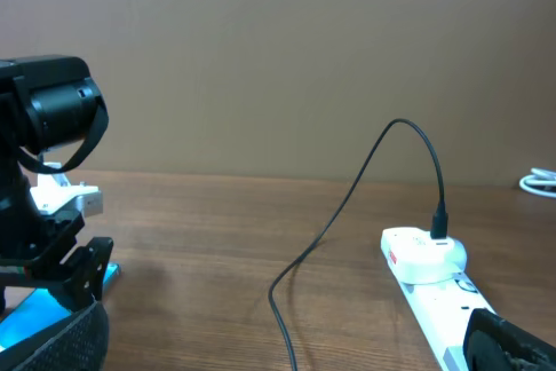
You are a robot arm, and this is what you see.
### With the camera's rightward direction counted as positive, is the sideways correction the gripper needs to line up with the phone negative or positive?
Negative

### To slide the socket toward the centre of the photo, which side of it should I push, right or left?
Right

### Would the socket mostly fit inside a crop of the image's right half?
Yes

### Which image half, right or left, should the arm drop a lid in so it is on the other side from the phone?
Right

